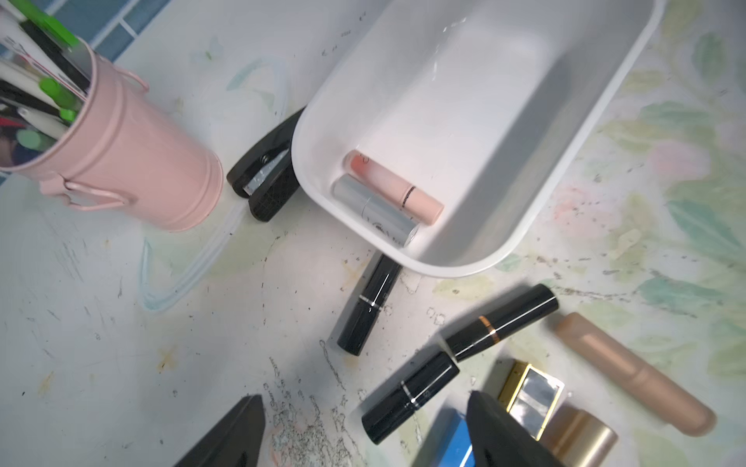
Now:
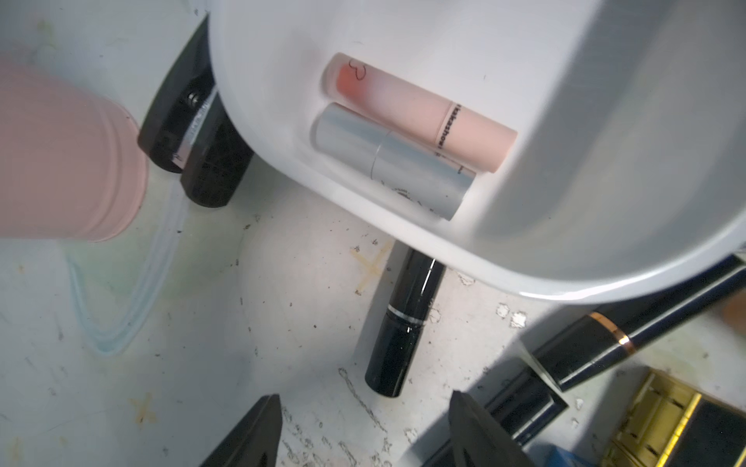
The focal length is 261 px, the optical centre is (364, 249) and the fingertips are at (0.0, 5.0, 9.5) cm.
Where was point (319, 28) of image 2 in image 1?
[346, 135]
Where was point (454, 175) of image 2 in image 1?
[406, 221]
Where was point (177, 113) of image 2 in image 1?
[255, 164]
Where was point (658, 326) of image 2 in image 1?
[511, 325]
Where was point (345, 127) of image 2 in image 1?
[351, 186]
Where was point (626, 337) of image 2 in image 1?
[494, 330]
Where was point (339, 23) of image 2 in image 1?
[357, 134]
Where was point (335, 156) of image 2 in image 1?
[343, 201]
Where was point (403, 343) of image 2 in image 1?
[365, 319]
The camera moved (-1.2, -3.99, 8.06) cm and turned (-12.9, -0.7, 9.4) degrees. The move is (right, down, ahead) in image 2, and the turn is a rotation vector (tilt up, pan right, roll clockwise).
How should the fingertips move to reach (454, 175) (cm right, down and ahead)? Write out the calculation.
Same point in image 1: (406, 221)
Lens distortion: small
With the camera's turn undone = (406, 221) rotated by (12.9, 0.7, -9.4) degrees = (401, 152)
Shift in x = 401 - 454 = -53 px
Pixels from centre = 401 - 364 = 37 px
Depth = (focal length · move right - pixels from centre · move ahead) / shift = (261 · (-1.2) - 37 · 8.06) / (-53) = (-313.2 - 298.22) / (-53) = -611.42 / (-53) = 11.5 cm
Right of the camera ≈ 3.9 cm
Down from the camera ≈ -3.1 cm
From the fingertips = (right, down, depth) - fingertips = (3.9, -3.1, 11.5) - (0.0, 5.0, 9.5) = (3.9, -8.1, 2.0) cm
Between the fingers? no
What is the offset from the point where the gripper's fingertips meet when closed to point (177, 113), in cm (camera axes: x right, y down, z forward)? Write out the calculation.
Same point in image 1: (255, 164)
Lens distortion: small
With the camera's turn undone = (255, 164) rotated by (12.9, 0.7, -9.4) degrees = (230, 115)
Shift in x = 230 - 177 = 53 px
Pixels from centre = 230 - 364 = -134 px
Depth = (focal length · move right - pixels from centre · move ahead) / shift = (261 · (-1.2) - (-134) · 8.06) / 53 = (-313.2 - (-1080.04)) / 53 = 766.84 / 53 = 14.5 cm
Right of the camera ≈ -10.4 cm
Down from the camera ≈ -7.1 cm
From the fingertips = (right, down, depth) - fingertips = (-10.4, -7.1, 14.5) - (0.0, 5.0, 9.5) = (-10.4, -12.1, 5.0) cm
Between the fingers? no
